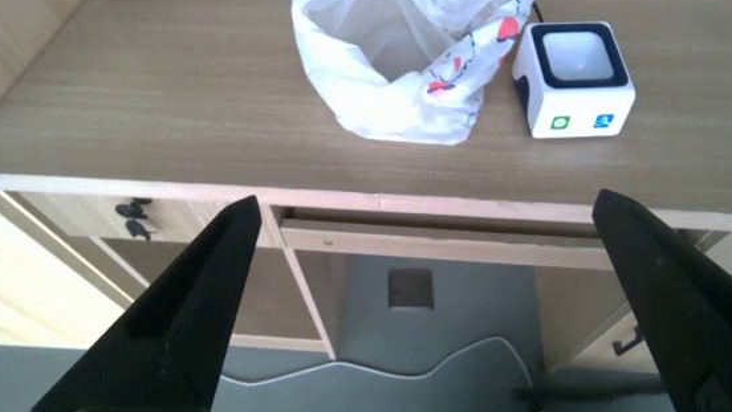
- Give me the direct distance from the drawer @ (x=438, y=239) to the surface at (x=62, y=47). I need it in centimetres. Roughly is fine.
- Approx. 52 centimetres.
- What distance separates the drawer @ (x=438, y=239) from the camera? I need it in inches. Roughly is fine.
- Approx. 20 inches.
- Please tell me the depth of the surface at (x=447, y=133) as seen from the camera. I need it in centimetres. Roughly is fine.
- Approx. 44 centimetres.
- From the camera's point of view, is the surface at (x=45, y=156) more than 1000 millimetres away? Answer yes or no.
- No.
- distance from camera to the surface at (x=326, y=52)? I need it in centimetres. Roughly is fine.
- Approx. 44 centimetres.
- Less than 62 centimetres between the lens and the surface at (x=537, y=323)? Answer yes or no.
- No.
